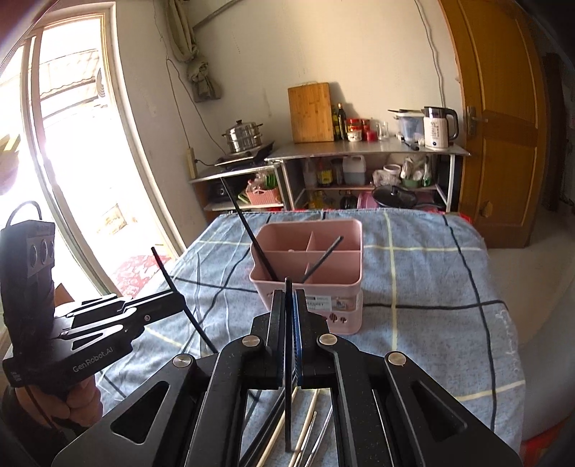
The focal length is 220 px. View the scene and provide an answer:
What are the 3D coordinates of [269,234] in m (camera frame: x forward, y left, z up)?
(0.334, 0.025, 0.010)

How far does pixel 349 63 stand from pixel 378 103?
1.140 feet

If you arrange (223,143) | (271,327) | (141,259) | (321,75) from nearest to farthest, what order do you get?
1. (271,327)
2. (321,75)
3. (223,143)
4. (141,259)

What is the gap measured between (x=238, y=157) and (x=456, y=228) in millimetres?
1284

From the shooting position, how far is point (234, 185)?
156.2cm

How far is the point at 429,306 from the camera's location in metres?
0.290

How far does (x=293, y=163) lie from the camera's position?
1396mm

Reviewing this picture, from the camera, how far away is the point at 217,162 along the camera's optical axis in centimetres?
138.4

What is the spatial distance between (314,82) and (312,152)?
60.2cm

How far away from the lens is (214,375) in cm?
5.8

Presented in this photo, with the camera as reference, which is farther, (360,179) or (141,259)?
(141,259)

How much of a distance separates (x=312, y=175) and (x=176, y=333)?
55.31 inches

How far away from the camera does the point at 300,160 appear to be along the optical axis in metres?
1.500

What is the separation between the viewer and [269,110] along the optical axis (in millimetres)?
1484

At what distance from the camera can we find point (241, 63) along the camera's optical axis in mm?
1283

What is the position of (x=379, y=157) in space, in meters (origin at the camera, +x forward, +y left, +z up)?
(1.405, -0.671, 0.603)

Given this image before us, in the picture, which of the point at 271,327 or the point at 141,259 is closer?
the point at 271,327
